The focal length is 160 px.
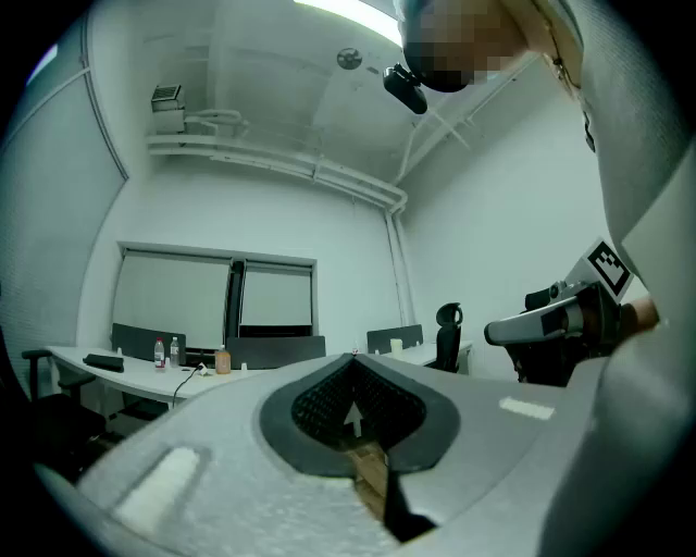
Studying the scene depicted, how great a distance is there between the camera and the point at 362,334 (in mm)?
1626

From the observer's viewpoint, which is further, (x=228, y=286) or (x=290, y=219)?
(x=290, y=219)

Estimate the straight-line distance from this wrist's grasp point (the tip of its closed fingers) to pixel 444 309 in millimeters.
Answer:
1187

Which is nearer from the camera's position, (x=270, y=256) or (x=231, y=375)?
(x=231, y=375)

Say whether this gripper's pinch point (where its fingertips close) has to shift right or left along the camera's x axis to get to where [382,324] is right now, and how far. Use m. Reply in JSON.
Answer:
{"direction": "right", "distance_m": 0.355}

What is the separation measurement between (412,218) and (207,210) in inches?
102.48

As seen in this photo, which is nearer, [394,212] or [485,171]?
[485,171]

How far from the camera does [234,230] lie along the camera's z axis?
1.34 m

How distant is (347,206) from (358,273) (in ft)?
3.22

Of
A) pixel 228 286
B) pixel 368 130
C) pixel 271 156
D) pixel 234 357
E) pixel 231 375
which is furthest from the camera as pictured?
pixel 368 130

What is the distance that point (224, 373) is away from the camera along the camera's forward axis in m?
0.84

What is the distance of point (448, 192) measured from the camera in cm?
181.2

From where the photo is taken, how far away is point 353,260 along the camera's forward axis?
1.88 metres

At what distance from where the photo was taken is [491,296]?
1321 millimetres

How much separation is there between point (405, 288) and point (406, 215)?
1.21 m

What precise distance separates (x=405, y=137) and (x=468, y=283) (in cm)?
225.7

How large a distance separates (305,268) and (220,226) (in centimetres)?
94.7

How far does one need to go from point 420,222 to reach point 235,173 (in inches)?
97.87

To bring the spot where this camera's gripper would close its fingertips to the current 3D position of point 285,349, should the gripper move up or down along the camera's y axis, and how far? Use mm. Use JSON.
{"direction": "down", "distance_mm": 522}

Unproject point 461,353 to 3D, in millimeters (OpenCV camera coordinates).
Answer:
(1100, 750, 1354)

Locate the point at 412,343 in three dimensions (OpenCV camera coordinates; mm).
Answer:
(722, 762, 1747)

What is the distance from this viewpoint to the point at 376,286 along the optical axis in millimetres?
1914

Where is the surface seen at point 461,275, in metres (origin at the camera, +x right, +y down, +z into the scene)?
(1.238, -0.013, 1.620)

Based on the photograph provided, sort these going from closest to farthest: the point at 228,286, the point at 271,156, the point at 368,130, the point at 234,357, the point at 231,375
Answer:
the point at 231,375, the point at 234,357, the point at 228,286, the point at 271,156, the point at 368,130

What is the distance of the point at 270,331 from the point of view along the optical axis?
1.41 meters

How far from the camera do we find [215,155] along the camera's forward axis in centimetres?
117.8

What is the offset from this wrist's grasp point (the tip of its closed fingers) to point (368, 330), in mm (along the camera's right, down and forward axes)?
(185, 506, 1563)
